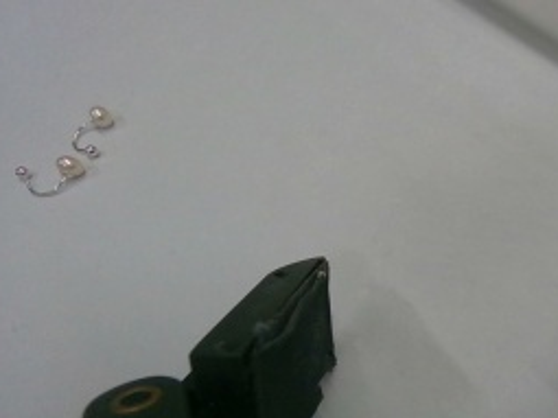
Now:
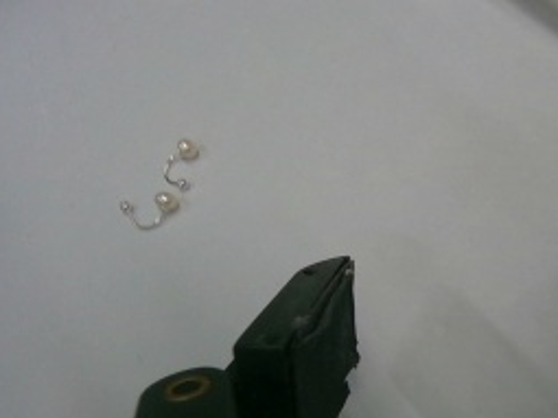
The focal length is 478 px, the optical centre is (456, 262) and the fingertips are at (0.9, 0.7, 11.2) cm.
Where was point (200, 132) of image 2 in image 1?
[117, 102]
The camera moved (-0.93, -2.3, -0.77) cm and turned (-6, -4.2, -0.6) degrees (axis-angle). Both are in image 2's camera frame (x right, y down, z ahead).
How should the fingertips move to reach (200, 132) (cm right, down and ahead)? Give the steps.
In image 1: (117, 102)
Lens distortion: small
Corrected for the turn = (117, 102) rotated by (6, 4.2, 0.6) degrees = (157, 50)
Parallax in y = 50 − 132 = -82 px
Pixels from centre = 50 − 262 = -212 px
Depth = (focal length × move down − pixels from centre × move ahead) ÷ parallax = (478 × (-2.3) − (-212) × (-0.77)) ÷ (-82) = (-1099.4 − 163.24) ÷ (-82) = -1262.64 ÷ (-82) = 15.4 cm
Right of the camera = (x − centre x) × depth ÷ focal length = (200 − 456) × 15.4 ÷ 478 = -8.2 cm
Down from the camera = (y − centre y) × depth ÷ focal length = (132 − 262) × 15.4 ÷ 478 = -4.2 cm
From the fingertips = (right, down, depth) − fingertips = (-8.2, -4.2, 15.4) − (0.9, 0.7, 11.2) = (-9.1, -4.9, 4.2) cm
Between the fingers? no
